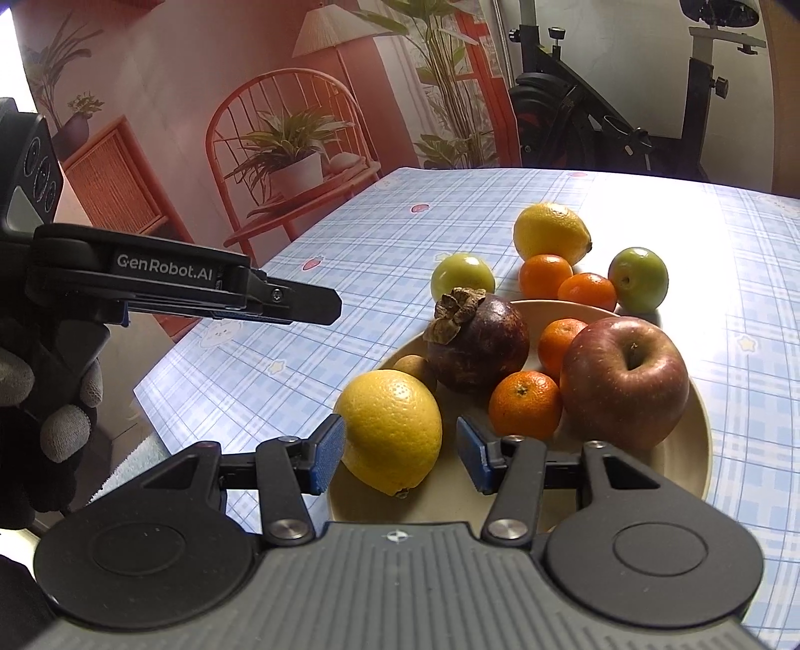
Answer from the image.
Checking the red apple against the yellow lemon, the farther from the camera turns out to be the yellow lemon.
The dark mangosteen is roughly 5.5 cm across.
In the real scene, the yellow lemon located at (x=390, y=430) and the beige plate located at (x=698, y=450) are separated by 14.5 cm, point to point.
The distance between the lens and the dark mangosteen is 18.4 cm.
